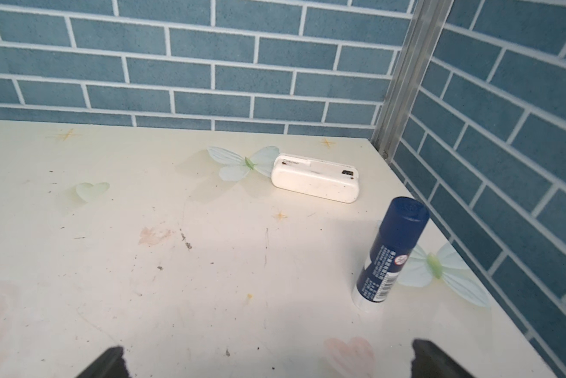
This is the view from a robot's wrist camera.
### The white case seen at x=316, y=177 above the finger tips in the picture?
yes

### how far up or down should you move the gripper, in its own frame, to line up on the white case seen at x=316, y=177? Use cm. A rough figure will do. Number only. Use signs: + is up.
-6

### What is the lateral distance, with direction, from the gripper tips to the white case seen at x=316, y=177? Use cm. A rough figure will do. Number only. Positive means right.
+6

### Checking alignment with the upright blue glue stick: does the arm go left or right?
right

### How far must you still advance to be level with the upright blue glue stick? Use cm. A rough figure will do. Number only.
10

